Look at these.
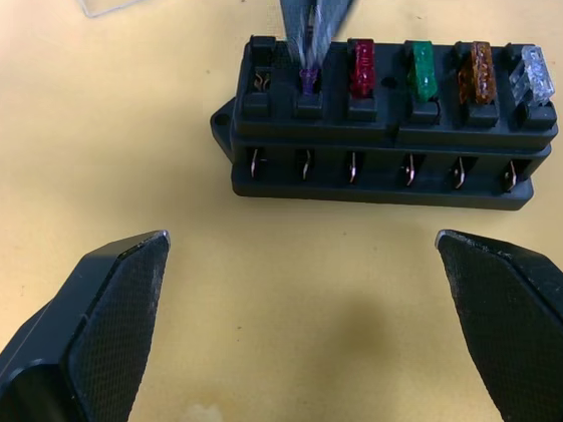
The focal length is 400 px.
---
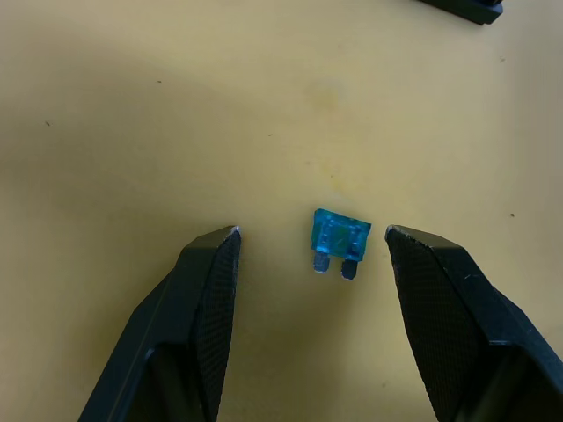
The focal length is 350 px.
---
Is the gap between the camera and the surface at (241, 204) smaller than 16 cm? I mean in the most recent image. yes
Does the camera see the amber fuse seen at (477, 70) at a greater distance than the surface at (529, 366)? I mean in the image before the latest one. yes
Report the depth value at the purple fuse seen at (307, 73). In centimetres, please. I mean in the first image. 10.6
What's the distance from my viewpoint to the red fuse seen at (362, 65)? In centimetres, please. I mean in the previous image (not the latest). 10.9
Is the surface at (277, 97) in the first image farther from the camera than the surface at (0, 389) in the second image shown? yes
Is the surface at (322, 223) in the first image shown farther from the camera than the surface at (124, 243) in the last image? yes
